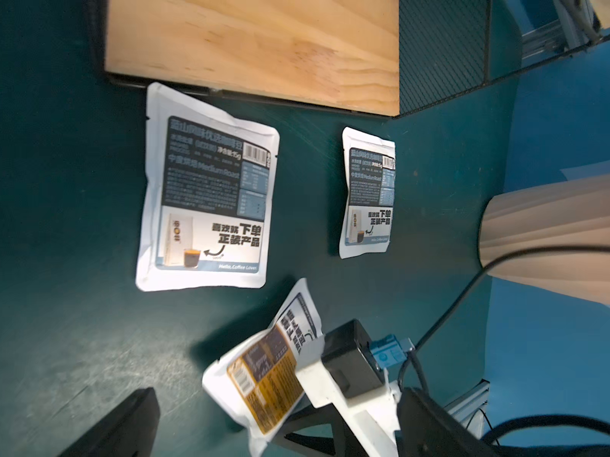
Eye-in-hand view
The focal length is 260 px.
Q1. Which is at a greater distance from the camera, point x=85, y=436 or point x=424, y=183?
A1. Point x=424, y=183 sits farther back.

Q2. How much distance separates the camera from point x=243, y=174 (mm)?
A2. Its depth is about 195 millimetres.

Q3. Estimate the true distance between point x=85, y=436 and point x=424, y=183. (Unit: mm)
A3. It's about 407 millimetres.

Q4. How far from the camera would you say point x=199, y=94 is (mm)?
A4. Close to 174 millimetres.

